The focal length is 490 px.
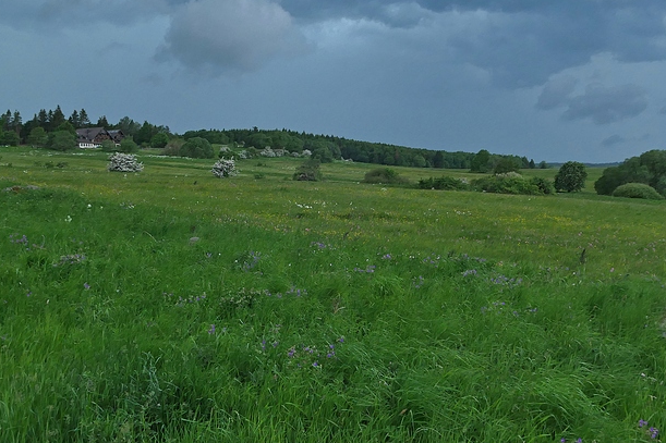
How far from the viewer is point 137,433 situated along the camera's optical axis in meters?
3.81

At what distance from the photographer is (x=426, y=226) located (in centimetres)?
2064

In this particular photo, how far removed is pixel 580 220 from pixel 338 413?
87.5ft

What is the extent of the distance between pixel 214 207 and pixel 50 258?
1409 centimetres

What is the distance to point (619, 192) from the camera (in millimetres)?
76614

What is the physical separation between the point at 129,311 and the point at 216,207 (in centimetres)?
1671

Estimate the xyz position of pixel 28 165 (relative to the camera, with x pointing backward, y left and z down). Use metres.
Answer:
(-60.39, 38.04, -7.03)

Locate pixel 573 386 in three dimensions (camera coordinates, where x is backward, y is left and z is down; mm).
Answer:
(-4677, -2156, 1466)

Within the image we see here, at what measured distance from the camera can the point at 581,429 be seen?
412 cm

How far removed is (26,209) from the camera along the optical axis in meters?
15.9

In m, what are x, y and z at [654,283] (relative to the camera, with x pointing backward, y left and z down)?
(-9.39, -5.88, 1.10)

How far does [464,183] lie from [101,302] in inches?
2515

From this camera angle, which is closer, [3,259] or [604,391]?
[604,391]

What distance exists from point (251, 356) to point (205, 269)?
414 cm

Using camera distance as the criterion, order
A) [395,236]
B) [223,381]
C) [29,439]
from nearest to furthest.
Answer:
[29,439] → [223,381] → [395,236]

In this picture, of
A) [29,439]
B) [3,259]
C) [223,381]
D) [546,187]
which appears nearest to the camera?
[29,439]

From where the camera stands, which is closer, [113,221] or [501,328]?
[501,328]

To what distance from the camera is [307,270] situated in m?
9.23

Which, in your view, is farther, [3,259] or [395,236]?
[395,236]

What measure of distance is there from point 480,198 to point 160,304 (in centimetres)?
3898

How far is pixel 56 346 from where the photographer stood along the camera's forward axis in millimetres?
5278

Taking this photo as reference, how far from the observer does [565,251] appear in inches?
603

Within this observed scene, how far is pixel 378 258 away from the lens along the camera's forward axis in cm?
1084
